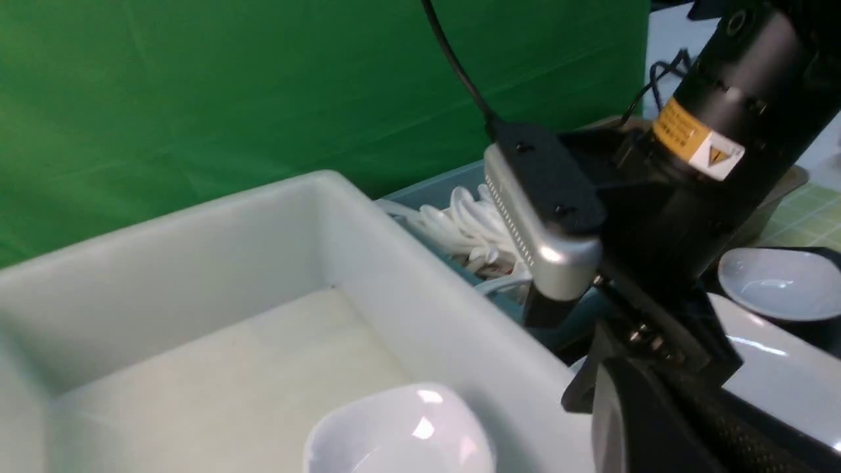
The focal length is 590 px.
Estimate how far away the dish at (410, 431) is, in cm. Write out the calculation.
Real size ≈ 12.0 cm
Edges: (313, 428), (482, 428)
Apparent size = 482 - 313 = 169 px
Distance = focal length × real size / apparent size = 590 × 12.0 / 169 = 41.9 cm
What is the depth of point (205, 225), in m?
0.652
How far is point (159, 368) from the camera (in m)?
0.656
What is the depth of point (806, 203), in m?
0.835
